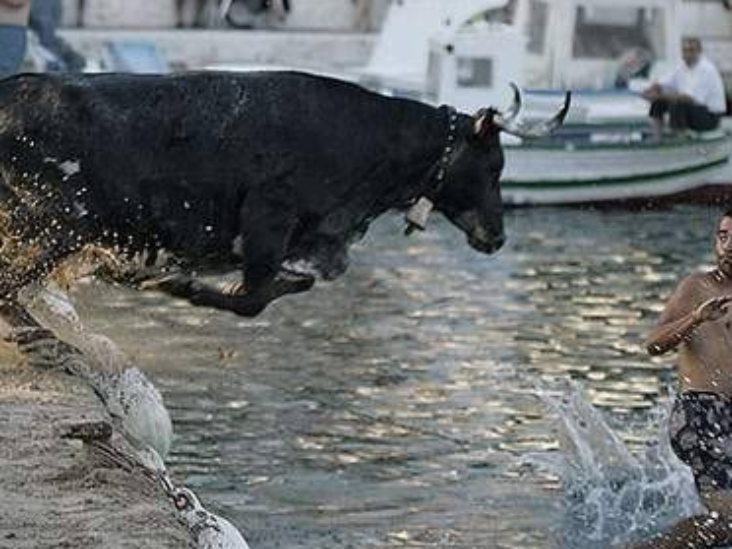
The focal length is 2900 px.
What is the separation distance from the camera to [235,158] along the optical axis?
1252cm

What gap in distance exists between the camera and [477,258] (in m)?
22.2

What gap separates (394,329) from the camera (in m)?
18.2

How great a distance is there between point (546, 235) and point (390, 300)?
4.57m

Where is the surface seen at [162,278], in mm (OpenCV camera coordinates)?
(-898, 17, 12808)

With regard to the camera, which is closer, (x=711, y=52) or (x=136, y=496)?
(x=136, y=496)

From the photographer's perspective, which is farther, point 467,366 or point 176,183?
point 467,366

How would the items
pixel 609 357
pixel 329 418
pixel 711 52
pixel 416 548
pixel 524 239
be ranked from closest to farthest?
pixel 416 548 → pixel 329 418 → pixel 609 357 → pixel 524 239 → pixel 711 52

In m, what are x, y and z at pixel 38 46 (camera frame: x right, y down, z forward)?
(-2.78, -1.93, 24.60)

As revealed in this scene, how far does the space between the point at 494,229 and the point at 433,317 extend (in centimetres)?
562

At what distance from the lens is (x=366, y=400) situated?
1530 cm

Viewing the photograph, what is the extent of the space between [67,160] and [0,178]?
31 cm

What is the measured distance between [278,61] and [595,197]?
7207 millimetres

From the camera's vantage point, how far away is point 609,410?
15222 millimetres

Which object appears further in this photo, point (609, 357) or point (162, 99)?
point (609, 357)

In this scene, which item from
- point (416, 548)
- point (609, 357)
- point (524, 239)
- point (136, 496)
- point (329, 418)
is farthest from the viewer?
point (524, 239)

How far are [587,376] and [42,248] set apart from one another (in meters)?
4.66

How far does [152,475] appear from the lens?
398 inches

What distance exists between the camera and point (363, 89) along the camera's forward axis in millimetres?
12948

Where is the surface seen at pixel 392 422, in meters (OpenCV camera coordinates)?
(0.13, 0.74, 14.61)

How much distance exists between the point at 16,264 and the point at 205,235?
84cm

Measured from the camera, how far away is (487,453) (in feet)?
45.3

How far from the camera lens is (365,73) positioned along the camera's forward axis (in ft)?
92.5
